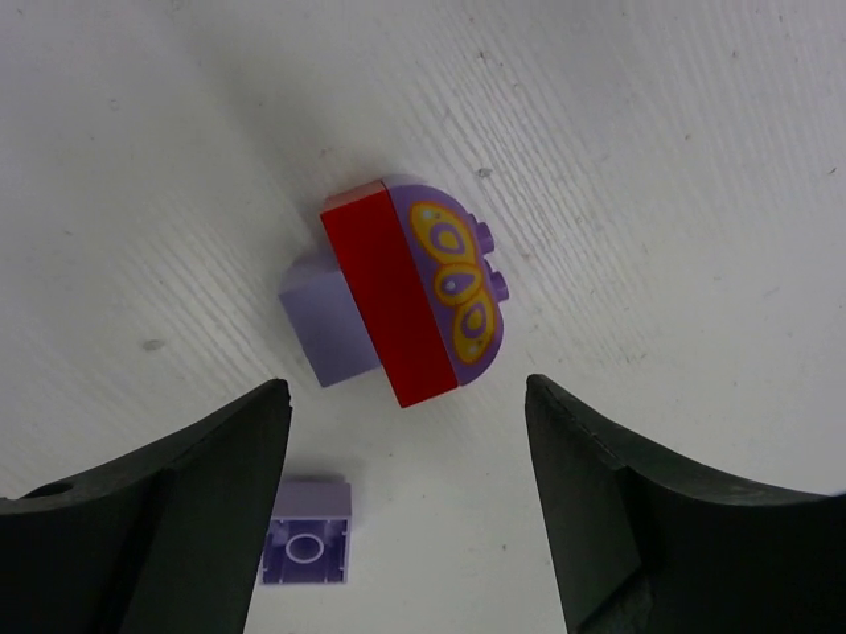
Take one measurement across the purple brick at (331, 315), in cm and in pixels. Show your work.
Actual span ≈ 1.8 cm
Edge pixels: (296, 331), (355, 306)
Apparent span = √((355 − 296)² + (331 − 306)²) = 64 px
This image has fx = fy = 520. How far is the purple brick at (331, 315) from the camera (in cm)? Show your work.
Depth = focal length × actual span / apparent span = 520 × 1.8 / 64 = 14.6 cm
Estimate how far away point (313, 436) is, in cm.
19.5
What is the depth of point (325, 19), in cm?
14.8
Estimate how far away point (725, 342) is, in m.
0.206
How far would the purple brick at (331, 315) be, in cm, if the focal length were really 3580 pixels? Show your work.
Depth = focal length × actual span / apparent span = 3580 × 1.8 / 64 = 100.7 cm
